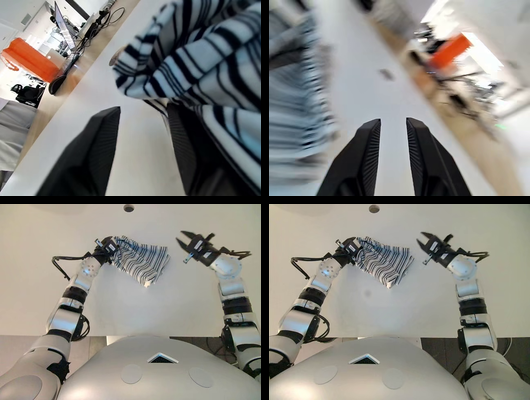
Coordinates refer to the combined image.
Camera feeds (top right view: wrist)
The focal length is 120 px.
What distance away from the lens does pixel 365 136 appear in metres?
0.072

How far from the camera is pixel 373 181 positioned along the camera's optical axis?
71 millimetres

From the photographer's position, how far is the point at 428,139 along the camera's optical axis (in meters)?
0.069

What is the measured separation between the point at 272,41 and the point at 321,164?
19.5 cm

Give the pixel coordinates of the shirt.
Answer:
(297, 81)

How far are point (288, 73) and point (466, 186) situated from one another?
0.236m

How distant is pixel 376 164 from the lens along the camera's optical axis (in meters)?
0.078

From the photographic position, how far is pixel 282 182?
0.112 metres

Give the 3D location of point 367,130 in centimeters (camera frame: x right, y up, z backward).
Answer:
(-1.9, -1.5, -7.7)

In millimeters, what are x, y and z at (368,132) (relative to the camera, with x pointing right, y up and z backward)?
(-18, -16, -75)

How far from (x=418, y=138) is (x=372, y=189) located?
38 mm

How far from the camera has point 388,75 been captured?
1.183 feet

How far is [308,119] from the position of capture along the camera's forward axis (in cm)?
15.3

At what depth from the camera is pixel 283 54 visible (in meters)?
0.187

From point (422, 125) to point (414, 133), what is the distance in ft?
0.033
